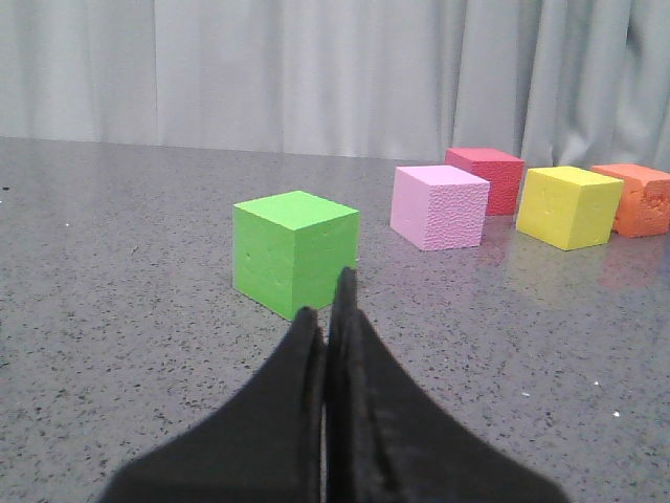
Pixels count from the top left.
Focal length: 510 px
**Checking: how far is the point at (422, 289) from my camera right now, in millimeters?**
Approx. 375mm.

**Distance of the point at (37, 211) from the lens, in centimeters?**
Approx. 48.1cm.

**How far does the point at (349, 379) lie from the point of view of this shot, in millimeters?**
Approx. 85mm.

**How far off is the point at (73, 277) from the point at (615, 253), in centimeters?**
Approx. 45.1cm.

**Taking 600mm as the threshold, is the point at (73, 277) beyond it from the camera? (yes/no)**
No.

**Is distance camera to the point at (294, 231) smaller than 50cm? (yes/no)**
Yes.

